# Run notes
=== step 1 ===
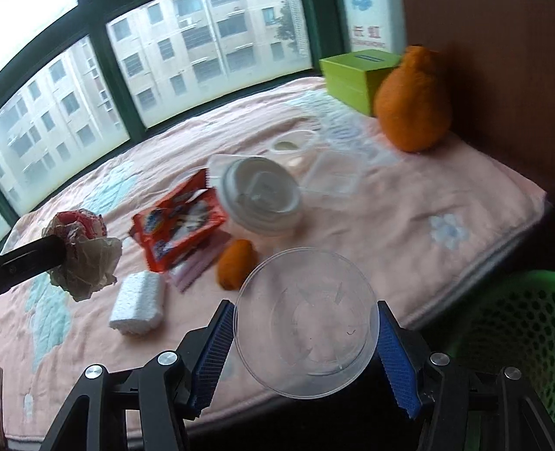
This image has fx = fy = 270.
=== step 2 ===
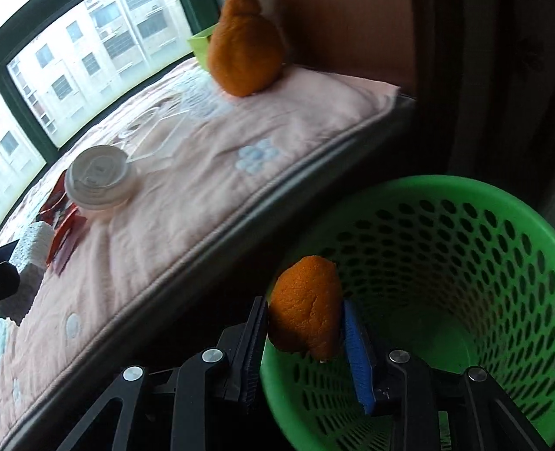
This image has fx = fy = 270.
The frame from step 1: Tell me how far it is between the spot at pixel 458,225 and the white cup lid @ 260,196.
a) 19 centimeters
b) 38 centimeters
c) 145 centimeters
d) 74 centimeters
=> a
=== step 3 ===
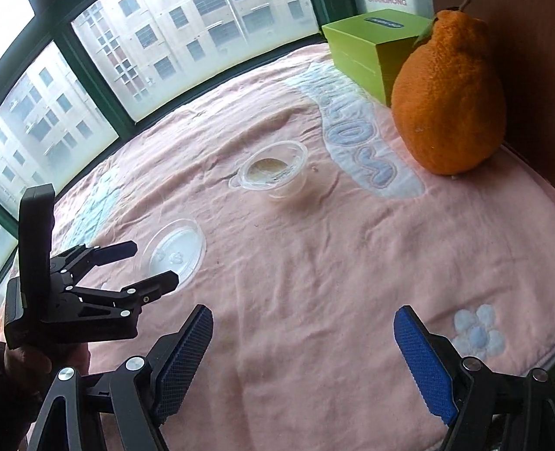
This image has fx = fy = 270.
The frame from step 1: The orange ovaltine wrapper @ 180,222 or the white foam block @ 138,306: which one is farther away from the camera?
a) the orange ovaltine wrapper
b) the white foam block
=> a
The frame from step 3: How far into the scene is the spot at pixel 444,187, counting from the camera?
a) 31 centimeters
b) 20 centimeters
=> b
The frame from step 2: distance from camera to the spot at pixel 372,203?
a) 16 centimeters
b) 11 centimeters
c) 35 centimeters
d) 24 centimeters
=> d
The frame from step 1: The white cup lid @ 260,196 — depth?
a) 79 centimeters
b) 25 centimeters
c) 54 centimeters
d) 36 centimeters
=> b
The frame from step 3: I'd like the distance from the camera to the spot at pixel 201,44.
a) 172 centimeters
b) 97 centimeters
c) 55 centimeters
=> c
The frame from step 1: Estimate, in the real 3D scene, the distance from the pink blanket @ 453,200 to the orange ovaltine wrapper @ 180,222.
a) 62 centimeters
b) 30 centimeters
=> b
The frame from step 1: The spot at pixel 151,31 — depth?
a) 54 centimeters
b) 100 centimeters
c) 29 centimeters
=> a
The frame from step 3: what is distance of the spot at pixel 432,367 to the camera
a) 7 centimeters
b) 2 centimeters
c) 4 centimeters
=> a
